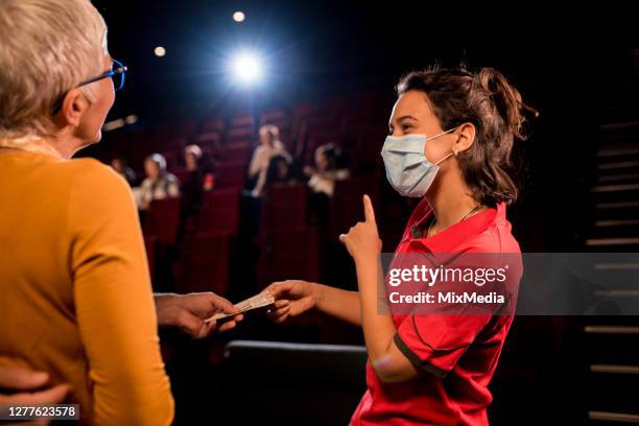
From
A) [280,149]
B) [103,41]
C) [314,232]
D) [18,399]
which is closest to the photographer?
[18,399]

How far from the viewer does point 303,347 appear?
2057mm

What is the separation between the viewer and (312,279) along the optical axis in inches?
142

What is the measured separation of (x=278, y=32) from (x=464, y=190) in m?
6.56

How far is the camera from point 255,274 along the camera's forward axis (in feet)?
13.4

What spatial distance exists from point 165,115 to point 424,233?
8.06 m

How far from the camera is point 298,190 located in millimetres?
4168

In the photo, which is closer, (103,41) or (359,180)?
(103,41)

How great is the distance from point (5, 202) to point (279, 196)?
145 inches

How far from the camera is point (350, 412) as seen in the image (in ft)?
6.29

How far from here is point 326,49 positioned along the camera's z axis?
25.7 ft

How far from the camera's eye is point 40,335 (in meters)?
0.57

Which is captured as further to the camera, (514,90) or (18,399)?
(514,90)

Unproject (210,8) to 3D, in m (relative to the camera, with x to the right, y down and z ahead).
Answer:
(-1.04, -1.95, 5.00)

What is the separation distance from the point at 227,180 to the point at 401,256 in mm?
4709

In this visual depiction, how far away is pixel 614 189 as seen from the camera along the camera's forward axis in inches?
121

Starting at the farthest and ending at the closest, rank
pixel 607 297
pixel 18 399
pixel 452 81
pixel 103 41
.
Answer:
pixel 607 297
pixel 452 81
pixel 103 41
pixel 18 399

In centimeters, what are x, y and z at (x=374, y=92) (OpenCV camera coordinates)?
(72, -159, 690)

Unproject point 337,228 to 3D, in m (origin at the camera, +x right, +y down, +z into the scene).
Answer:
(0.13, 0.11, 3.85)

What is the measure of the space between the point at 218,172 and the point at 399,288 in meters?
4.97

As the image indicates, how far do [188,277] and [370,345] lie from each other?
3284mm

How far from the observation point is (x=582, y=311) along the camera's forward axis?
261cm

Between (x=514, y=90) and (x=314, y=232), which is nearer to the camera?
(x=514, y=90)
